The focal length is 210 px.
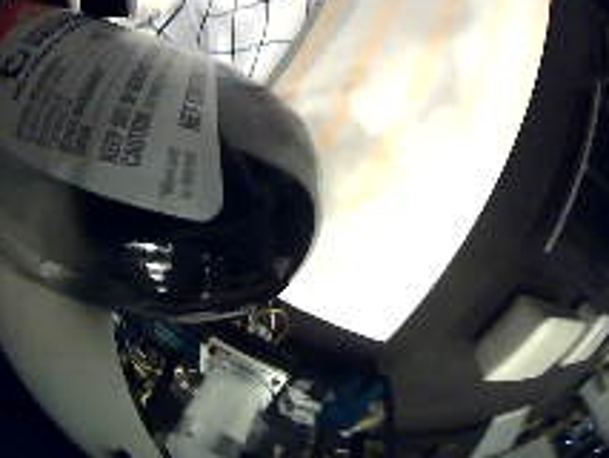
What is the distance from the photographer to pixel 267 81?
0.223 meters

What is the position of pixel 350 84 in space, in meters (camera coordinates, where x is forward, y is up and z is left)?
(0.199, 0.158, -0.048)

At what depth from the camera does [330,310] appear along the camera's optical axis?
1.072 feet

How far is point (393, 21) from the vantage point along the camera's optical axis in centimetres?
15.4

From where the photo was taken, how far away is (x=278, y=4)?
0.150 meters

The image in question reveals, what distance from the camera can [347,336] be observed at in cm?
117.2

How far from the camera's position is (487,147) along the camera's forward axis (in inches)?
7.29

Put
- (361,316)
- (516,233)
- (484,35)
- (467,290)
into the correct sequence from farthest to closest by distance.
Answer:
(467,290), (516,233), (361,316), (484,35)

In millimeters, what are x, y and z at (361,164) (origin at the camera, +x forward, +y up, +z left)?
(233, 71, -65)

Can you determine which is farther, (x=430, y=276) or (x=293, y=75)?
(x=430, y=276)

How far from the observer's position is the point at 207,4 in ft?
0.600

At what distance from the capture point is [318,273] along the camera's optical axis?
0.998 ft

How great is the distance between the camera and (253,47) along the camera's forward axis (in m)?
0.183

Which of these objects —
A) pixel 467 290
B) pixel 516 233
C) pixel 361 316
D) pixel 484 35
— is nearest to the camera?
pixel 484 35

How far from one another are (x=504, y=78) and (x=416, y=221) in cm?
21.5

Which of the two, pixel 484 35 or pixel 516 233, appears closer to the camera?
pixel 484 35

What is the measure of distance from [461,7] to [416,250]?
321 millimetres

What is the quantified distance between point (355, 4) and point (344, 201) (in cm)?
24.5

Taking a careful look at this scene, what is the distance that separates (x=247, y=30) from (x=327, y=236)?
27.5 centimetres

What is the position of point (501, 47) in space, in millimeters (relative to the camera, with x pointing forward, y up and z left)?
(125, 200, -239)

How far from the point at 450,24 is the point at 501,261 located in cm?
112.4

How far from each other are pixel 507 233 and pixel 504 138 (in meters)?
0.918

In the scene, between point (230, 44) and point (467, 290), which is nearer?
point (230, 44)
